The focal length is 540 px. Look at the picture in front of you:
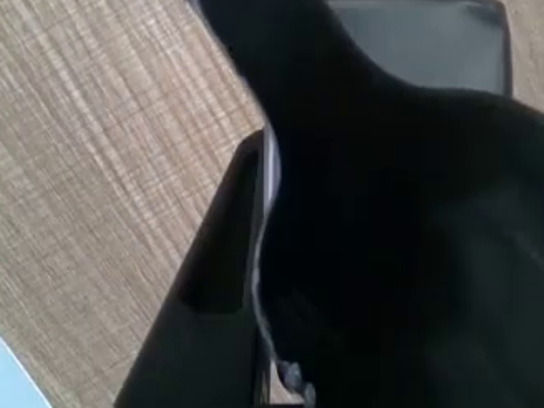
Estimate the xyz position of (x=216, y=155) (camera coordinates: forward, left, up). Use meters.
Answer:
(0.175, 0.017, 0.016)

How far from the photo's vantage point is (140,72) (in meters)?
0.170

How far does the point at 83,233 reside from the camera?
0.597 ft

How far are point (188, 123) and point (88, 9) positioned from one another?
0.149ft

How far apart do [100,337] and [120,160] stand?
0.061 m

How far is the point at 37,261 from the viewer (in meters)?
0.184

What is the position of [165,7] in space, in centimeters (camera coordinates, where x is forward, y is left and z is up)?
(16.5, 3.2, 6.0)

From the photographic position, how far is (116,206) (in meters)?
0.180

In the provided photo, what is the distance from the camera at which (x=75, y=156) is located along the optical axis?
0.176 m

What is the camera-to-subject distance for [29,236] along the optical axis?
0.598ft

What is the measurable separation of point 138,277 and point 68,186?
0.037 meters

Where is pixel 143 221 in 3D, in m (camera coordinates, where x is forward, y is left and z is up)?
(0.181, 0.041, -0.005)

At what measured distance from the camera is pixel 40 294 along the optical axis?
0.612 ft

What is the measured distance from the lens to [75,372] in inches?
7.60

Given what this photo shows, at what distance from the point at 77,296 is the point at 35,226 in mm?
27

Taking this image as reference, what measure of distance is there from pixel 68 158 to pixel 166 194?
33mm

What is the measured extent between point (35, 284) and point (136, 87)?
2.91 inches

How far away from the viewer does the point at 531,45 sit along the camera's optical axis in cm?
16.1
